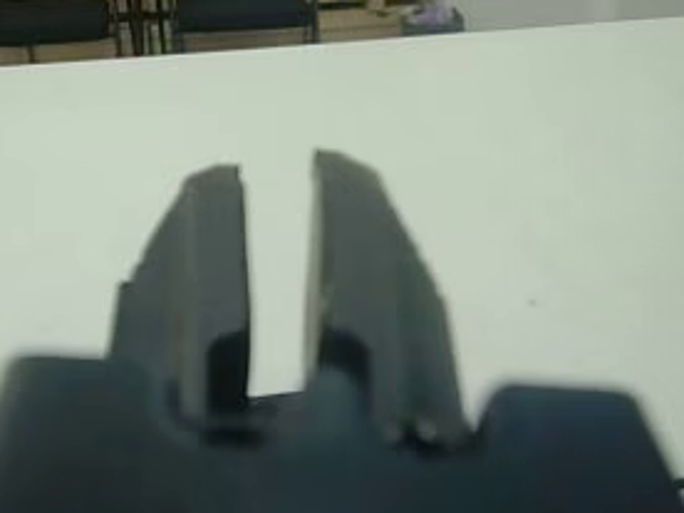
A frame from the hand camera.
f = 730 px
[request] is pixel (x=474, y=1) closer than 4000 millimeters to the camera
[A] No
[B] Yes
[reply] B
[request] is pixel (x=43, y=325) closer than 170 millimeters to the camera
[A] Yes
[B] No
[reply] B
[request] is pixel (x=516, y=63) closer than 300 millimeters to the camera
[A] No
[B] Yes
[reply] A
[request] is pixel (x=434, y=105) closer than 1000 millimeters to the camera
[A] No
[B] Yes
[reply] B
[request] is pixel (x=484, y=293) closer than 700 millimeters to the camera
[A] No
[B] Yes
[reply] B
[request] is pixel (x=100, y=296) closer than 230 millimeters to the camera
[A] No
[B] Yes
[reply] A
